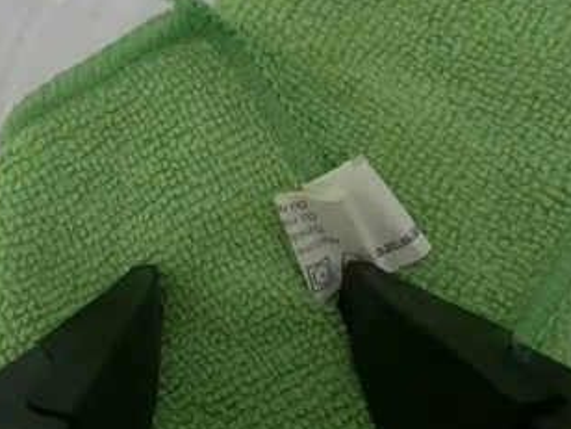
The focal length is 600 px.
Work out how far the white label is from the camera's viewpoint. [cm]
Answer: 11.1 cm
